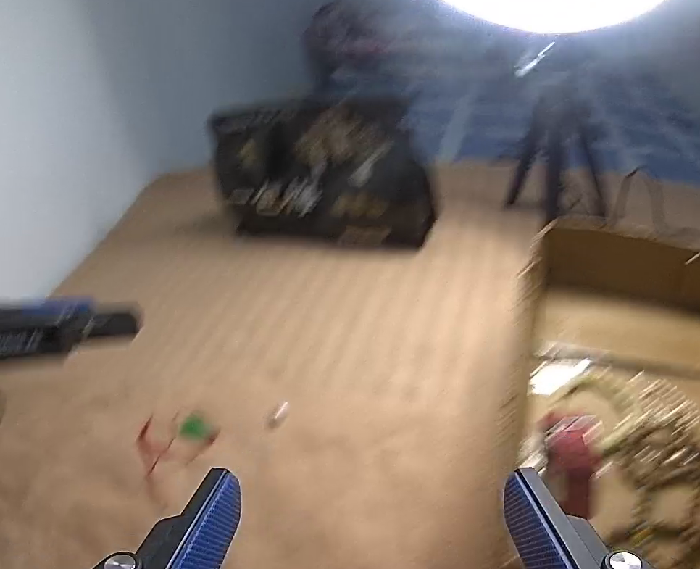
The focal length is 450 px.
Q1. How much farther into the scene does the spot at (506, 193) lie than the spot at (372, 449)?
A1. The spot at (506, 193) sits 0.211m further back.

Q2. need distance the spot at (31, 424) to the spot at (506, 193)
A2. Looks like 0.556m.

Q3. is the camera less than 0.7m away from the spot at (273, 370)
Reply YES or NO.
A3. YES

